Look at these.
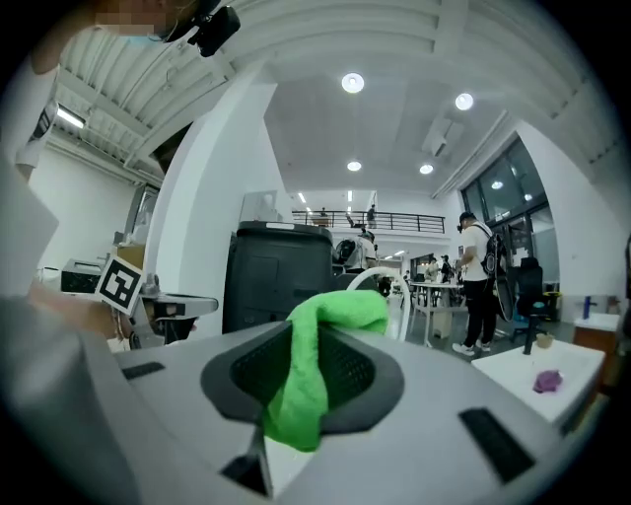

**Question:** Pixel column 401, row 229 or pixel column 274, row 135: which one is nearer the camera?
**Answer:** The nearer one is pixel column 274, row 135.

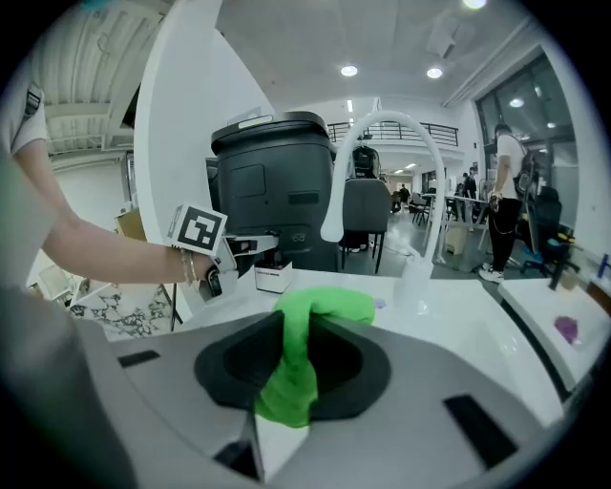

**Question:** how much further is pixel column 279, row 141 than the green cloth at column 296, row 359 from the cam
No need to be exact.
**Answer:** Pixel column 279, row 141 is 0.4m farther back.

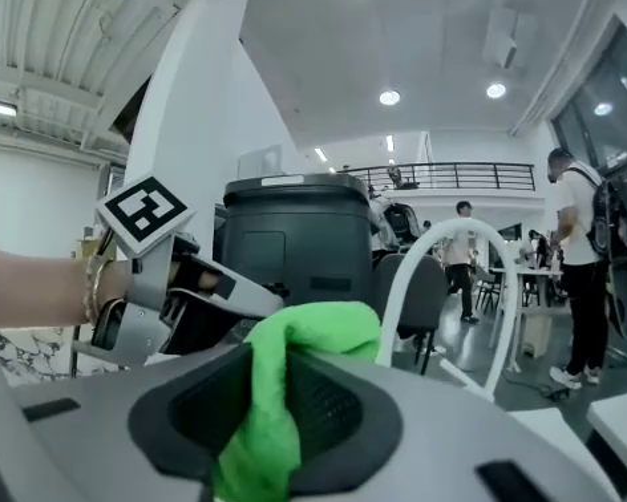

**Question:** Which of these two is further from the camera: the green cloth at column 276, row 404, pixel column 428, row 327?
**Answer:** Pixel column 428, row 327 sits farther back.

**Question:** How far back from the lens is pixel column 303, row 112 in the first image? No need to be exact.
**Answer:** It's roughly 3.2m from the lens.

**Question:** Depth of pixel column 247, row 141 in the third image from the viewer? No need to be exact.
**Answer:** Depth: 2.1m.

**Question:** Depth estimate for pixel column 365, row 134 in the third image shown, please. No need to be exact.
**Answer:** It's 5.5m away.

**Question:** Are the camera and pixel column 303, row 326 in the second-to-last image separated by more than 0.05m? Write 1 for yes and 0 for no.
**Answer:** 1

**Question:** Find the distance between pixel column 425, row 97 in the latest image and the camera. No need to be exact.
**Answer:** Close to 4.0m.

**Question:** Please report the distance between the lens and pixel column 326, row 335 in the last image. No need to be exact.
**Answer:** It's about 0.1m away.

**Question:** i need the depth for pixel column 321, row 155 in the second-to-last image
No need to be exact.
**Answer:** 0.5m from the camera.

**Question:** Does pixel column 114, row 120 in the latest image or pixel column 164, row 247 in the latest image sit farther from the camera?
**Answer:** The more distant is pixel column 114, row 120 in the latest image.

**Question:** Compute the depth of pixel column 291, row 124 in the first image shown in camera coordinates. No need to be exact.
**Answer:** 3.6m, roughly.

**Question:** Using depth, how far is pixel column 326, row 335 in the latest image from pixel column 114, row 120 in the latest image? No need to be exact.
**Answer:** approx 3.0m

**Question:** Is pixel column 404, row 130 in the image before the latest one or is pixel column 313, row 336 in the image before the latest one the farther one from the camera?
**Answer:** Pixel column 404, row 130 in the image before the latest one sits farther back.

